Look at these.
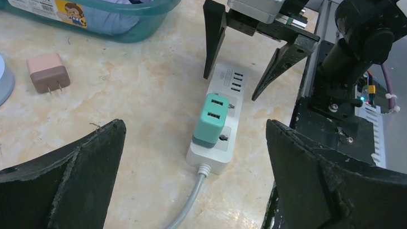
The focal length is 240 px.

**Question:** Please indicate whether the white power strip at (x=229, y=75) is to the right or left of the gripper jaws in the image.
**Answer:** right

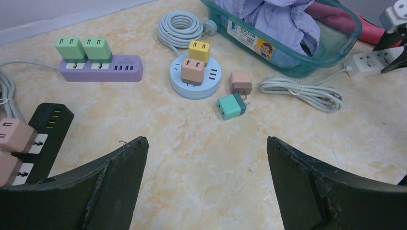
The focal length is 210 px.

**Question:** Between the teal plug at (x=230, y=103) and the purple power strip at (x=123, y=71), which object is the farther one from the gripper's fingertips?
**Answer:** purple power strip

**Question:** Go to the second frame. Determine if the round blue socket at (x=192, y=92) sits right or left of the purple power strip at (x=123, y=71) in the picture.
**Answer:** right

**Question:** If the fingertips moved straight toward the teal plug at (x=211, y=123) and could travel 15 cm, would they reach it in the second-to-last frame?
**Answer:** yes

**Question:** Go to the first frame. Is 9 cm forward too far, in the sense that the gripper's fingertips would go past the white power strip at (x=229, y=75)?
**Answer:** no

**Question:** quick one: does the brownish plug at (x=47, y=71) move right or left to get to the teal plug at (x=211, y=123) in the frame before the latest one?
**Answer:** right

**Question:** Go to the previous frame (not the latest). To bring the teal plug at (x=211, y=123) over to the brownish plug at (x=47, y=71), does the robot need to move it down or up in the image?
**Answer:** up

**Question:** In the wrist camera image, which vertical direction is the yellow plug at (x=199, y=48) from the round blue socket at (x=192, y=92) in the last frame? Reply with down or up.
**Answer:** up

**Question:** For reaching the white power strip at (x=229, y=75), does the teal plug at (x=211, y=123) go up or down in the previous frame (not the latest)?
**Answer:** up

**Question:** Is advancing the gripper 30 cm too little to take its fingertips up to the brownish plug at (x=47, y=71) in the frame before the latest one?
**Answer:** no

